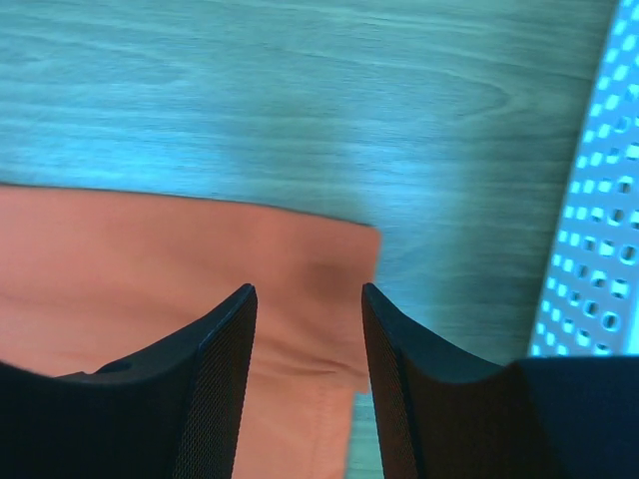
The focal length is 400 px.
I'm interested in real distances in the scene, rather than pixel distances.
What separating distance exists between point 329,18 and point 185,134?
85 millimetres

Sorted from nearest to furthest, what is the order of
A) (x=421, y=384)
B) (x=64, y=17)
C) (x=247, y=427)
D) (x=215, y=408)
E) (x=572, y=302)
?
(x=421, y=384) → (x=215, y=408) → (x=572, y=302) → (x=64, y=17) → (x=247, y=427)

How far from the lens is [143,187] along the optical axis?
0.189 metres

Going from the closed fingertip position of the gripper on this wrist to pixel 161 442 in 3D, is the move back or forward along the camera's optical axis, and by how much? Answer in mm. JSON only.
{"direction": "back", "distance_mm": 84}

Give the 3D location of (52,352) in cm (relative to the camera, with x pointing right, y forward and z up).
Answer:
(-13.9, 20.1, -5.7)

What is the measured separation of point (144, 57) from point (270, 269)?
11.5 centimetres

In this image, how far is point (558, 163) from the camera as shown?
188 mm

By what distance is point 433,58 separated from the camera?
18.1 centimetres

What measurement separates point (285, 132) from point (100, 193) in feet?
0.305

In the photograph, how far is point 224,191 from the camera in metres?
0.190

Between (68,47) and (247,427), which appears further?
(247,427)

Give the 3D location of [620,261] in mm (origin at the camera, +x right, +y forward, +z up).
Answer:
(100, 130, -6)

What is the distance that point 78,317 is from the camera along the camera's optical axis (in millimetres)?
196

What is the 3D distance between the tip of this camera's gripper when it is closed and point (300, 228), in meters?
0.048

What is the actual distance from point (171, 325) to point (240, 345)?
0.092 m

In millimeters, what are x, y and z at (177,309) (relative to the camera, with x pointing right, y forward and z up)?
(-72, 196, -33)

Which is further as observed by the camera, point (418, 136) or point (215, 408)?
point (418, 136)

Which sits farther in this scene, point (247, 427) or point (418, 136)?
point (247, 427)

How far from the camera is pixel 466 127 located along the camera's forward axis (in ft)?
0.609

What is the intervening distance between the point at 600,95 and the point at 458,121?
0.187 ft

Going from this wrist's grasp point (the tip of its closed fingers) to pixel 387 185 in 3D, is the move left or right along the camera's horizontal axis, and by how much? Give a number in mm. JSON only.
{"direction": "right", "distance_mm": 37}

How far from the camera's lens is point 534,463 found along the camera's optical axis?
3.5cm

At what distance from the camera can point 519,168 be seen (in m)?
0.188

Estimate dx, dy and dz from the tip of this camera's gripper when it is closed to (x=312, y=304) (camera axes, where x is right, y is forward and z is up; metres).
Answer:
(0.000, 0.047, -0.012)

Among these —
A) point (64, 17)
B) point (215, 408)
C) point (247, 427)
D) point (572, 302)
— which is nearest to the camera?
point (215, 408)

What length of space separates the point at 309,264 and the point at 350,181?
45 mm

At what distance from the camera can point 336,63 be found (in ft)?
0.596
